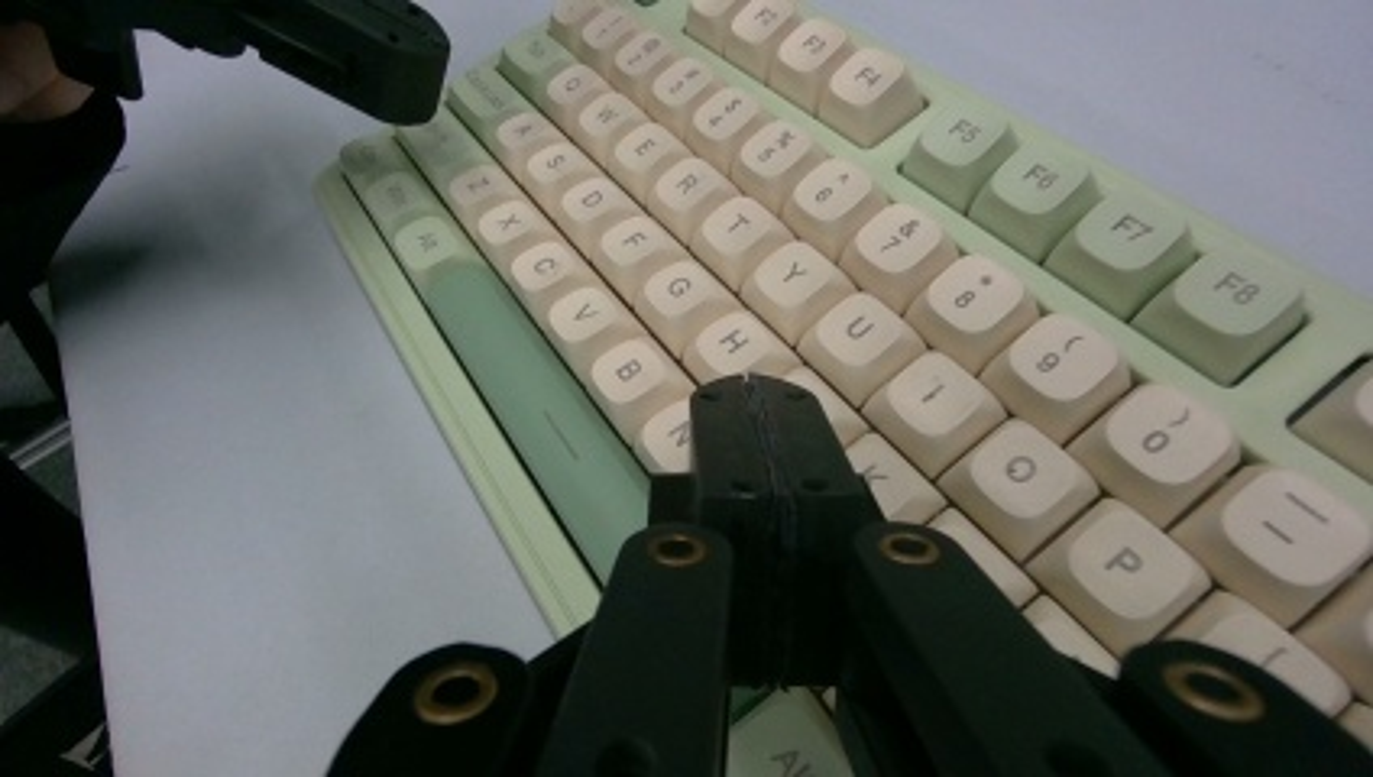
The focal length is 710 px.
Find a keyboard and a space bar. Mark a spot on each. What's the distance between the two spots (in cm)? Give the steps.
Keyboard: pixel (697, 199), depth ≈ 16.0 cm
Space bar: pixel (584, 467), depth ≈ 13.2 cm
Gap across the image ≈ 6.2 cm
Depth gap = 16.0 − 13.2 = 2.8 cm
Distance = √(gap across the image² + depth gap²) = √(6.2² + 2.8²) = 6.8 cm
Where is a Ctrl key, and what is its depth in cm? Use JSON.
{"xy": [785, 739], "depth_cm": 10.1}
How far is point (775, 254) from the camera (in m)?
0.14
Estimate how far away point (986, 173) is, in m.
0.14
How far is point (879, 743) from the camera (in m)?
0.06
